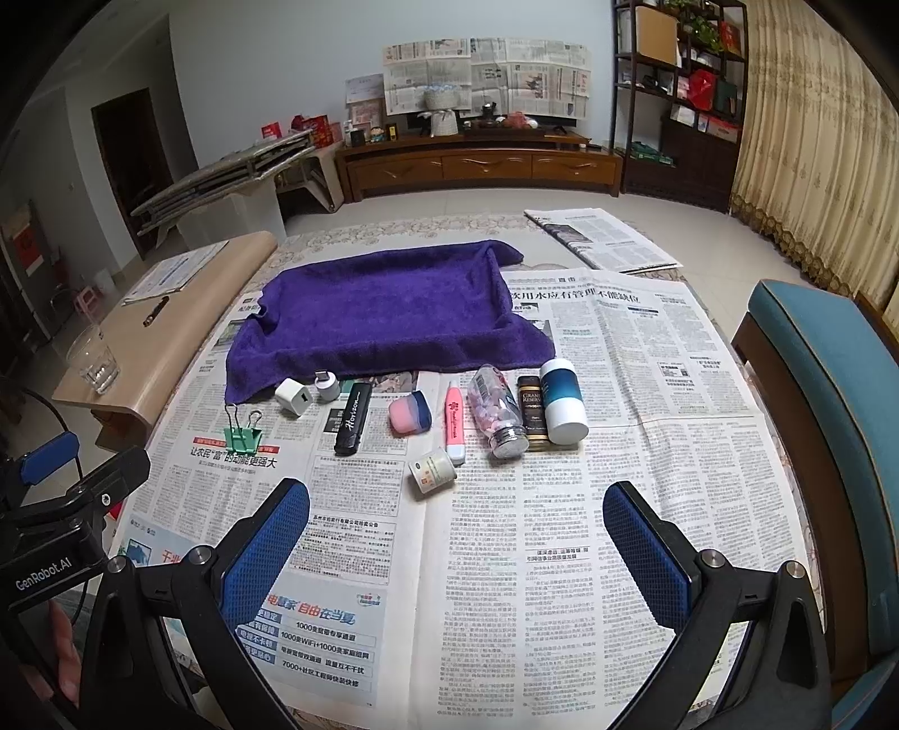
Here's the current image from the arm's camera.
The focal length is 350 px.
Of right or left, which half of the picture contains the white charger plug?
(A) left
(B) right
A
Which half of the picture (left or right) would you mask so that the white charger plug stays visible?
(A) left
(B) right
B
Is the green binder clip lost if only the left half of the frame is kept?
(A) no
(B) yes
A
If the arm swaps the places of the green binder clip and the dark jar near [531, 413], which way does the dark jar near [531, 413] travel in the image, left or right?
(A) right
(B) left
B
